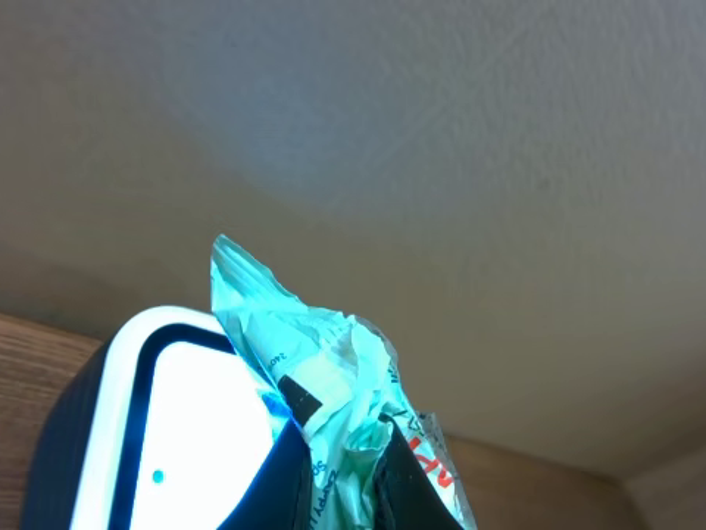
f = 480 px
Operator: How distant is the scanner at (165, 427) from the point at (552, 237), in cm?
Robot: Approximately 22.7 cm
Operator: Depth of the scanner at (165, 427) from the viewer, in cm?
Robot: Approximately 14.6 cm
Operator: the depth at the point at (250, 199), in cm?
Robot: Approximately 20.9 cm
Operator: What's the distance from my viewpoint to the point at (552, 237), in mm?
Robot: Approximately 277 mm
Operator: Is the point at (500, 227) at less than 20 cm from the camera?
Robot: Nope
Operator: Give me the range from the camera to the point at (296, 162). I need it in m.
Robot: Approximately 0.201 m
